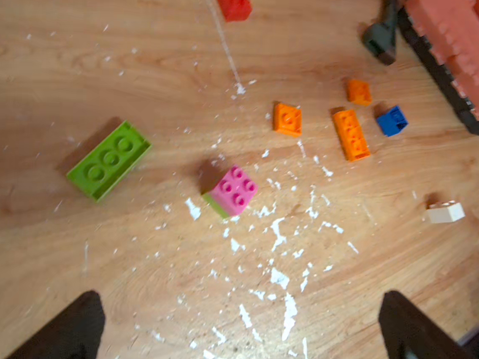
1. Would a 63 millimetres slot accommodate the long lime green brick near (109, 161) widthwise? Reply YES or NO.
YES.
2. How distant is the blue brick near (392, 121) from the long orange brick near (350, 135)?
79 millimetres.
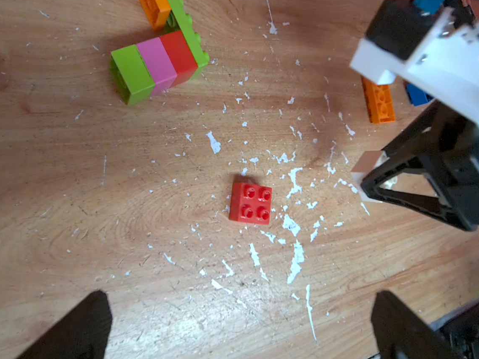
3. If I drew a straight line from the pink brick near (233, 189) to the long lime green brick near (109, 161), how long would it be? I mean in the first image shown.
110 millimetres.
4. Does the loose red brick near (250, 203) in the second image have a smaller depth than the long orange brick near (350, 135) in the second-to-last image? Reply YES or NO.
YES.
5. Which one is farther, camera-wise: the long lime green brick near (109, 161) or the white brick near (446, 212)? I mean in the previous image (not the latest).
The white brick.
